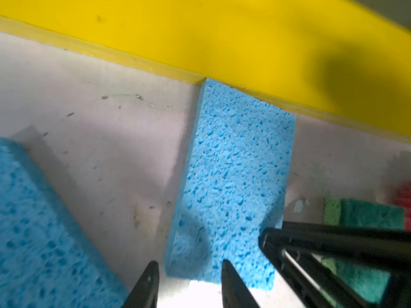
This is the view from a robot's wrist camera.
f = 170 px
(1) In which lateral direction, left or right, does the light blue sponge at (1, 227) sit relative to the gripper?
Solution: left
(2) What's the distance from my viewpoint to the light blue sponge at (1, 227)?
Solution: 81 mm
